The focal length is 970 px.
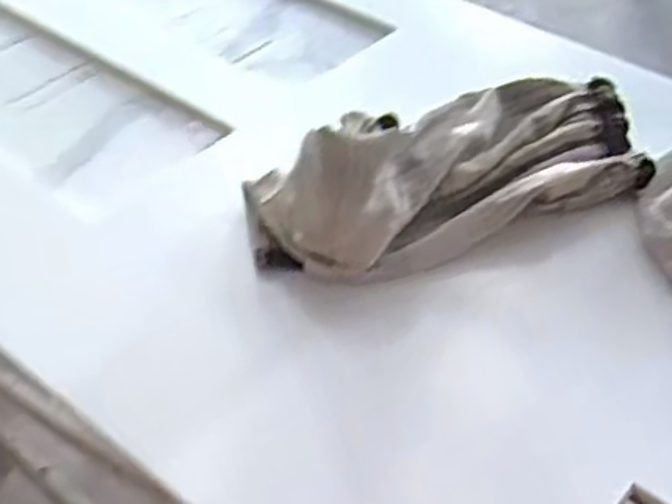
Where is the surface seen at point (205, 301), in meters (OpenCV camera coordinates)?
(-0.110, 0.041, 0.857)

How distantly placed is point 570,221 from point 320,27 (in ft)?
1.482

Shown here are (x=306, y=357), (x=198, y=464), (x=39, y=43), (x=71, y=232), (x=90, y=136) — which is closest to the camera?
(x=198, y=464)

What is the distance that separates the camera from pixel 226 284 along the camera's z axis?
0.870 metres

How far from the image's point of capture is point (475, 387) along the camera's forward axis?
2.789ft

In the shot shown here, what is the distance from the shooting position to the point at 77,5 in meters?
1.286

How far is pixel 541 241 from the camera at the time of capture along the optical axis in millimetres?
884

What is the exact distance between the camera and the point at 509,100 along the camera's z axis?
0.961m

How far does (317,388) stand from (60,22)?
70.1 centimetres

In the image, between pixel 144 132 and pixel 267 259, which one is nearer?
pixel 267 259

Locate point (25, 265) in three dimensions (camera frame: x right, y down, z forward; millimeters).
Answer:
(-268, 10, 884)

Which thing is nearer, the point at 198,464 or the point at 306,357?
the point at 198,464

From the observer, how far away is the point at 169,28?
1.225 metres

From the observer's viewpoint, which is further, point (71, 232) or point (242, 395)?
point (71, 232)

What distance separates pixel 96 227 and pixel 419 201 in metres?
0.303

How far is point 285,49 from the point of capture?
1.176m

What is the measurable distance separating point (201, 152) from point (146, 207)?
0.350 ft

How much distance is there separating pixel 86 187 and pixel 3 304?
0.184 m

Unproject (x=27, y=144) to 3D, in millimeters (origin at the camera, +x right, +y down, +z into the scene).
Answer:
(-320, -114, 1047)

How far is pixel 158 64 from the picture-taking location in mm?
1194

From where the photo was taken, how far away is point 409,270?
86.5 centimetres

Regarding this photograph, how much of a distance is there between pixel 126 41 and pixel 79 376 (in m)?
0.562

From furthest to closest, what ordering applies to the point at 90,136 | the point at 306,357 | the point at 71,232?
the point at 90,136
the point at 71,232
the point at 306,357
